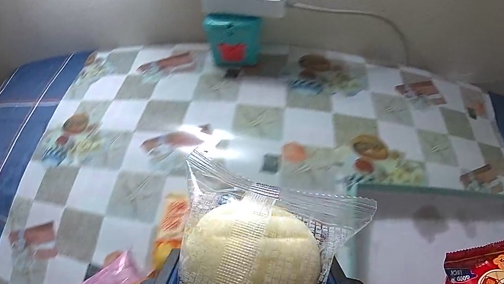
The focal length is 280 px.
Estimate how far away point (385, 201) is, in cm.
28.8
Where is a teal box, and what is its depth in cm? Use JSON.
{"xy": [233, 36], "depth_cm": 35.4}
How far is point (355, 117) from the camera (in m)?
0.359
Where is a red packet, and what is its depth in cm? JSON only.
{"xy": [479, 276], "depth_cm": 12.6}
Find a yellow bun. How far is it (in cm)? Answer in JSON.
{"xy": [286, 263], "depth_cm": 9.0}
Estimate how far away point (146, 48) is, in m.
0.444
